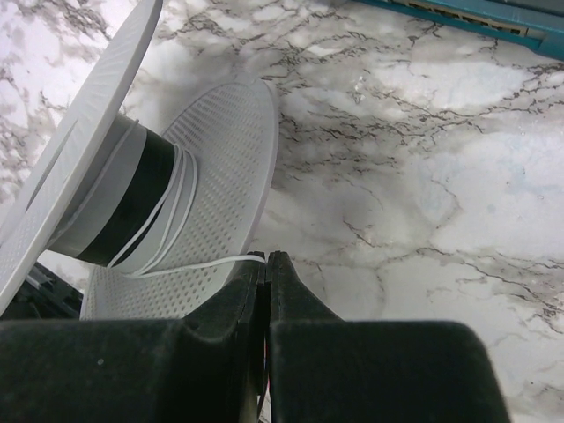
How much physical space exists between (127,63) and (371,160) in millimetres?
147

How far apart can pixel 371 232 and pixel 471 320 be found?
7.7 cm

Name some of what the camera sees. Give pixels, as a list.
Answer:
- white wire [189,265]

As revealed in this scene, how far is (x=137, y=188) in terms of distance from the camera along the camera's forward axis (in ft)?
0.548

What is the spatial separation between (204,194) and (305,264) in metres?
0.106

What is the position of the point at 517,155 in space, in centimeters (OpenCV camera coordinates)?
(12.0, -3.0, 17.6)

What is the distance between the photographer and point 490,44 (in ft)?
0.571

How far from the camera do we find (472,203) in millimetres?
190

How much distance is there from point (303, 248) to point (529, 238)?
0.135m

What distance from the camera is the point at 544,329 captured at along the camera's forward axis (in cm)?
18.3

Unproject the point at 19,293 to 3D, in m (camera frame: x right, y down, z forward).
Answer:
(-0.352, 0.107, 0.455)

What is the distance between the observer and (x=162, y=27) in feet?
0.920

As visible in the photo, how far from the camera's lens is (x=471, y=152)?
0.612 feet

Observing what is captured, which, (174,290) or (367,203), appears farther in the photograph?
(367,203)

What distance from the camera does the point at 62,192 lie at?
103mm

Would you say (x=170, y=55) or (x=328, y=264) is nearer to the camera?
(x=328, y=264)

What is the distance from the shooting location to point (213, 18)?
0.255 m

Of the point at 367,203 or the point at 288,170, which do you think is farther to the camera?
the point at 288,170
